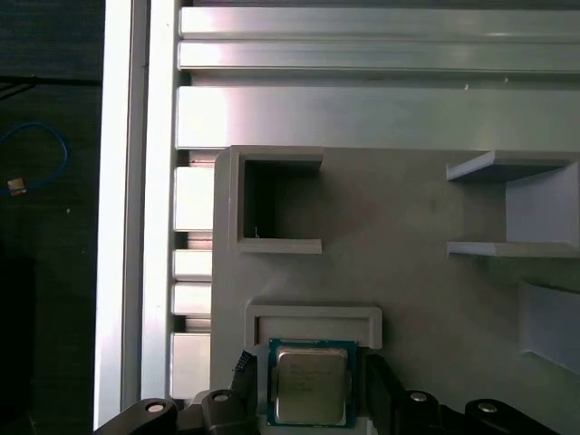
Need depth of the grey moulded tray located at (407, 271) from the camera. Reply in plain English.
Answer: The distance from the camera to the grey moulded tray located at (407, 271) comes out to 0.164 metres.
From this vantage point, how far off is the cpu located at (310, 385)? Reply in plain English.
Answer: The distance between the lens and the cpu located at (310, 385) is 0.149 metres.
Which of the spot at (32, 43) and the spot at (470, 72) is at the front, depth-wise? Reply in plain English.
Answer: Weighing the spot at (32, 43) against the spot at (470, 72) for camera distance, the nearer is the spot at (470, 72).
